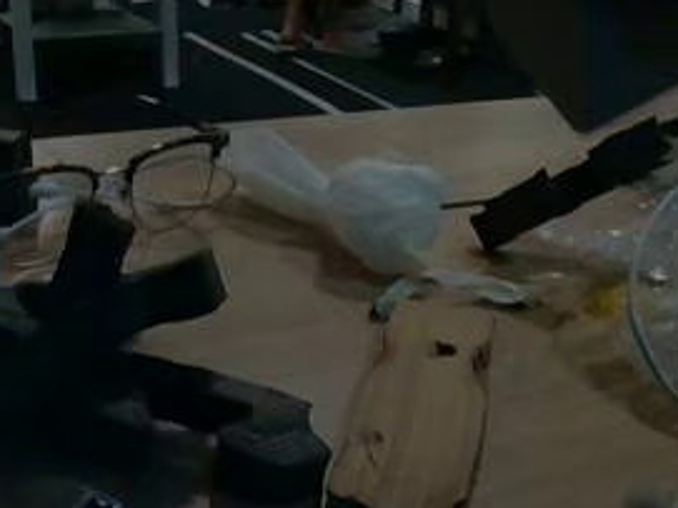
Prompt: The surface at (646,73) to the surface at (471,466), how far? Use a full sentence.
Response: The real-world distance between the surface at (646,73) and the surface at (471,466) is approximately 15.0 centimetres.

Prompt: From where this photo was taken, how far away is the surface at (321,499)? Use a full sentence.
Response: The surface at (321,499) appears at a camera distance of 30.9 centimetres.

Prompt: How far is the surface at (231,221) to the surface at (596,464)? Use a full sentence.
Response: The straight-line distance between the surface at (231,221) and the surface at (596,464) is 23.6 centimetres.

Prompt: How far is the surface at (596,464) from where the picture was taken? Use a full sentence.
Response: Measured from the camera, the surface at (596,464) is 33.6 centimetres away.

Prompt: Give the depth of the surface at (231,221) relative to the camera. Use a full sentence.
Response: From where the picture was taken, the surface at (231,221) is about 50.8 centimetres away.

Prompt: For the log: distance between the surface at (323,374) and the surface at (379,389)? Use a full sentence.
Response: Between the surface at (323,374) and the surface at (379,389), the distance is 2.4 centimetres.

Prompt: What's the depth of the surface at (379,389) in this frame? Use a full sentence.
Response: The surface at (379,389) sits 36.5 centimetres from the camera.

